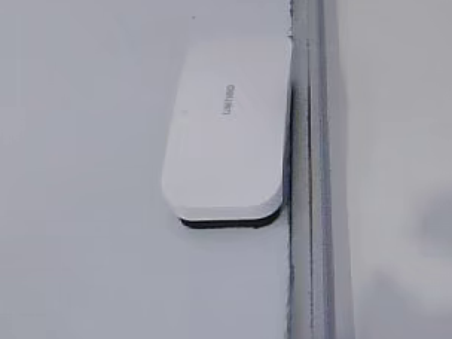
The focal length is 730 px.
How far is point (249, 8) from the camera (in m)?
0.484
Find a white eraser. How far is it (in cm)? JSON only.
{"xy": [223, 165], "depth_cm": 36.7}
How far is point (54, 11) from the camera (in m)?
0.492
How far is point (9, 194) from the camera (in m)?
0.396
